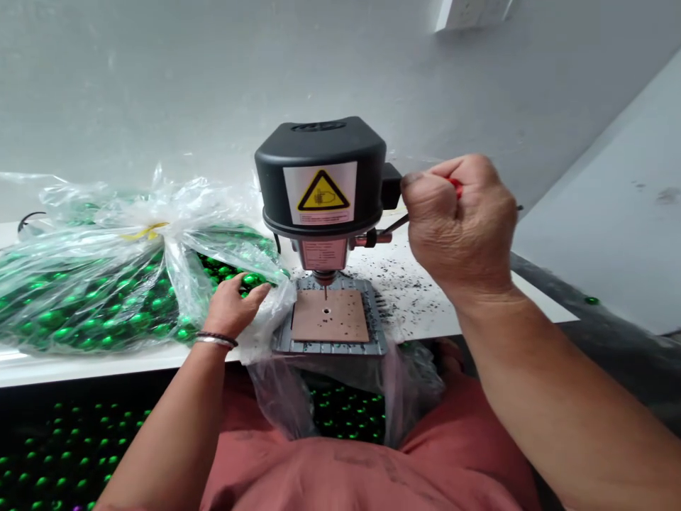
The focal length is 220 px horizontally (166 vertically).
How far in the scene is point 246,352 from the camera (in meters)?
0.33

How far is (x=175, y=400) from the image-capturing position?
0.634 feet

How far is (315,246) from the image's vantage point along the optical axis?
0.634 feet

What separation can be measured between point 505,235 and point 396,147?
2.705 ft

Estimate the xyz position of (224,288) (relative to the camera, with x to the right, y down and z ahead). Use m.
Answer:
(-0.167, 0.064, 0.296)

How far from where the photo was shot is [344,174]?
0.397 feet

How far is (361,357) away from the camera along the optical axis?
13.45 inches

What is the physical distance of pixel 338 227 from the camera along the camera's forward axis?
0.15 m

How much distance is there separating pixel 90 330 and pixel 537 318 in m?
0.53

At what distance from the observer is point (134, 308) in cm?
29.7

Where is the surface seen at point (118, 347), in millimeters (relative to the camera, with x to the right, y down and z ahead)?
(-351, 194, 292)

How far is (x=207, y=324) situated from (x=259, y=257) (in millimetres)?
180

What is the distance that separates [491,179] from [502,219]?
31 millimetres

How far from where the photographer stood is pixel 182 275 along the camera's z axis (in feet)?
1.05

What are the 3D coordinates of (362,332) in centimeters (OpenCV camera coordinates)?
(2.9, 14.8, 33.5)

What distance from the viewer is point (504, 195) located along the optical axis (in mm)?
145

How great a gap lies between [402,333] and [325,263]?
24.2 centimetres
